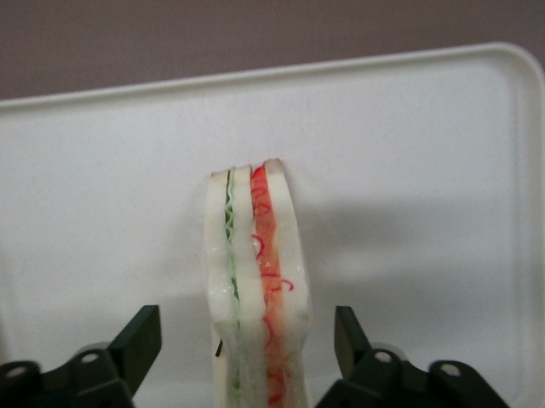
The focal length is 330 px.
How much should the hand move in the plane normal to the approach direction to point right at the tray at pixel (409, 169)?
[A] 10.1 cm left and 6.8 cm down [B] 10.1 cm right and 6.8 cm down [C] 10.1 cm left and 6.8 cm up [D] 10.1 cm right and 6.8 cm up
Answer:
D
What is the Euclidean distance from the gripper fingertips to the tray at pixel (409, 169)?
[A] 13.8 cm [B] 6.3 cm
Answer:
A
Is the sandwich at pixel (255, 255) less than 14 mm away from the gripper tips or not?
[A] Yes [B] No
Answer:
B
